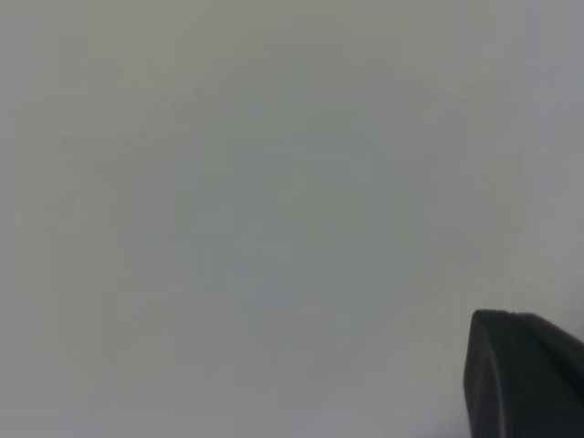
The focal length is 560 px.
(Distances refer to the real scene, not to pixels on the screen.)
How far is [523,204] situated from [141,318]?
397 millimetres

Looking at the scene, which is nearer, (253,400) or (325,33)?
(325,33)

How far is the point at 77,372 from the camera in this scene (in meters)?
0.560

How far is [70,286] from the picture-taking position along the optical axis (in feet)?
1.677

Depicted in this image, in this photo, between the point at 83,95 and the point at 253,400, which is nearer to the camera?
the point at 83,95

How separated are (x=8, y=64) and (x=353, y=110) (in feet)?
0.896

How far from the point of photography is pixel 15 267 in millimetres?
490

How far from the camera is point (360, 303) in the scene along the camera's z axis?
599 millimetres

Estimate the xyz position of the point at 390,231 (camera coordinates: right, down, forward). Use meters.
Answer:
(0.094, 0.006, 0.568)

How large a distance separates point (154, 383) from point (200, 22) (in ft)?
1.197

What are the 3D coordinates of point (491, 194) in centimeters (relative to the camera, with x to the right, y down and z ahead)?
(19.3, -3.1, 56.2)

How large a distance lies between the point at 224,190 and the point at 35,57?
0.179 meters

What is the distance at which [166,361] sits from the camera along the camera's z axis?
0.577 m

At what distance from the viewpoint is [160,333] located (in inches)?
22.07

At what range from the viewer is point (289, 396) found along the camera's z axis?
0.636 meters

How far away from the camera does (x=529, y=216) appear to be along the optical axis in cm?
58.1

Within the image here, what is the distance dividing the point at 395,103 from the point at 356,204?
4.13 inches

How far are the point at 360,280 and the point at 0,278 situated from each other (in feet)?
1.111

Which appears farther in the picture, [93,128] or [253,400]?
[253,400]

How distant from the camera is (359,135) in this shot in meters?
0.505

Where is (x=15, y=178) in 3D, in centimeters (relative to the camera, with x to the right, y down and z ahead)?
(-22.8, -3.8, 45.6)
